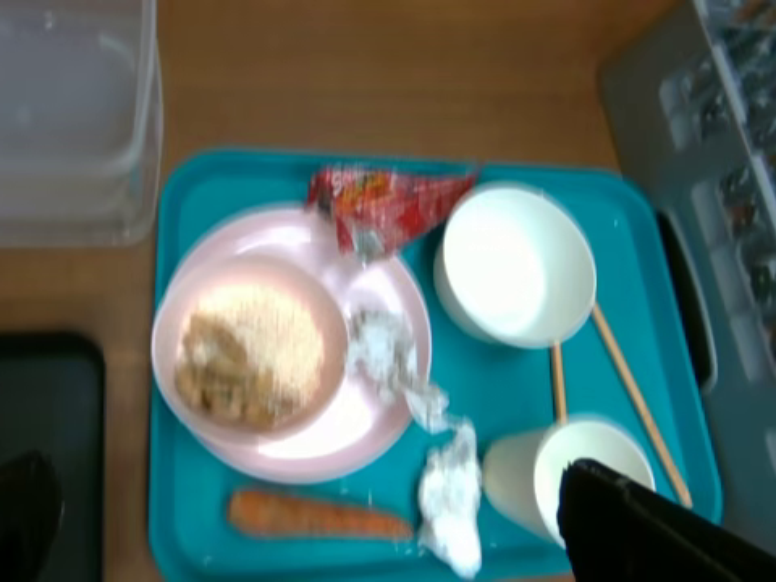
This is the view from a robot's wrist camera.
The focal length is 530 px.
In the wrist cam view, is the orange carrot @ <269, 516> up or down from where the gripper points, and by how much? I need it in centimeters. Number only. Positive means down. 19
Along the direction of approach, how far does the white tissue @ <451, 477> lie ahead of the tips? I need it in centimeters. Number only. 19
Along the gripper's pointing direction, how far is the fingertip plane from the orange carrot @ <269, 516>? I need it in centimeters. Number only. 15
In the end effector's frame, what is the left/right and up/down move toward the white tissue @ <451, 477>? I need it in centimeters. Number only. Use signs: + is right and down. [9, 19]
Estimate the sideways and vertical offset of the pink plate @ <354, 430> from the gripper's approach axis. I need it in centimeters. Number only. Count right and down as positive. [3, 17]
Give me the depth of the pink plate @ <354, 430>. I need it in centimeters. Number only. 36
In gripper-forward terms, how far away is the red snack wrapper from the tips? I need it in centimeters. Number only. 30
